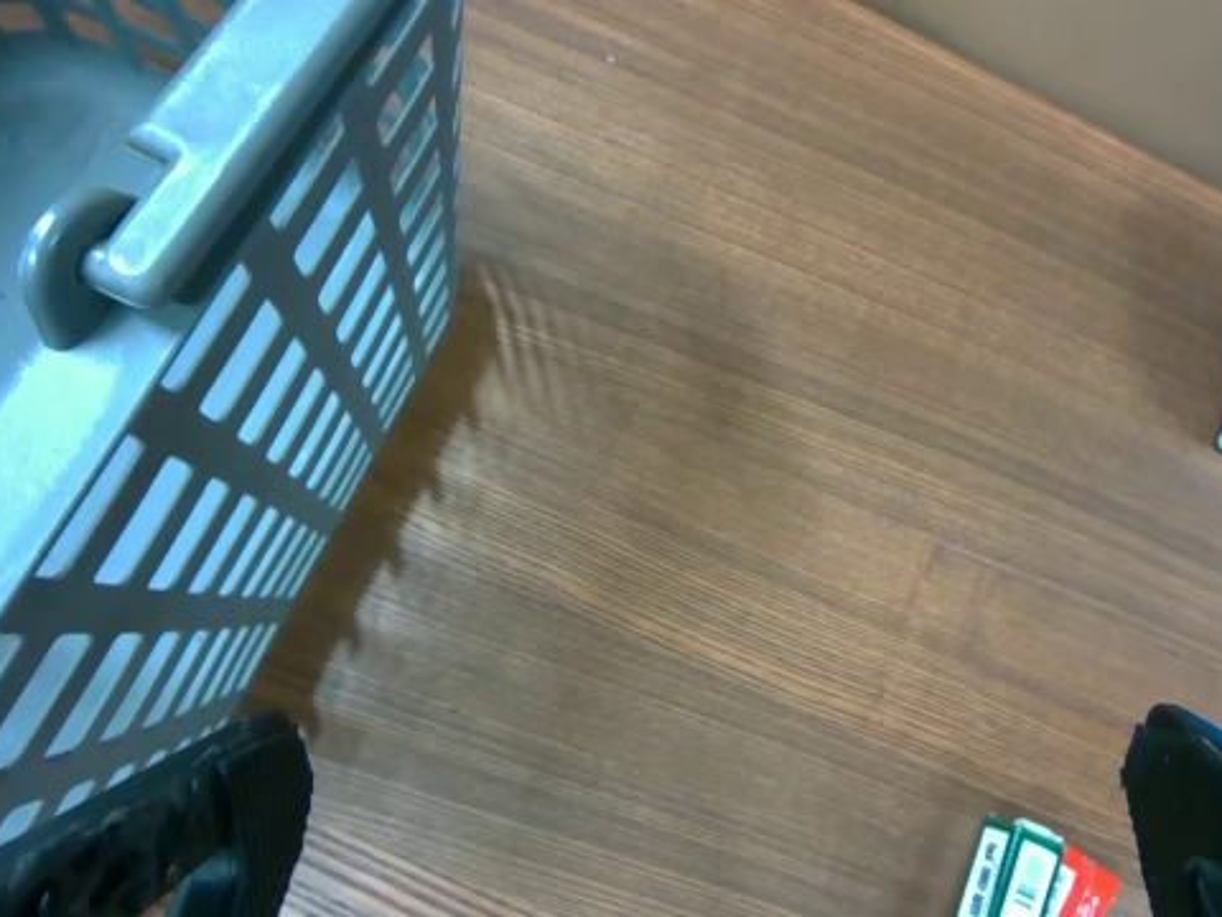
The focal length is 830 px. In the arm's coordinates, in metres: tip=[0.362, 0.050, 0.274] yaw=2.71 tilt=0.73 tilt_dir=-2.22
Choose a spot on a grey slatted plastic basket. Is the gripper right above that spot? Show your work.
Grey slatted plastic basket: at (179, 230)
Where the gripper would land: (598, 693)
Gap right in the image ≈ -0.073 m
Gap up in the image ≈ 0.069 m
Image right, in the arm's axes = (cos(yaw), sin(yaw)) = (cos(2.71), sin(2.71)) = (-0.908, 0.418)
Image up, in the arm's axes = (-sin(yaw), cos(yaw)) = (-0.418, -0.908)
Move = gap right * image right + gap up * image up = -0.073 * (-0.908, 0.418) + 0.069 * (-0.418, -0.908) = (0.037, -0.093) m
Target = tip + move = (0.362, 0.050) + (0.037, -0.093) = (0.399, -0.043) m
Distance to move = sqrt(0.037^2 + (-0.093)^2) = 0.100 m
Lined up (within 0.02 m)? 0.100 >= 0.02, so no
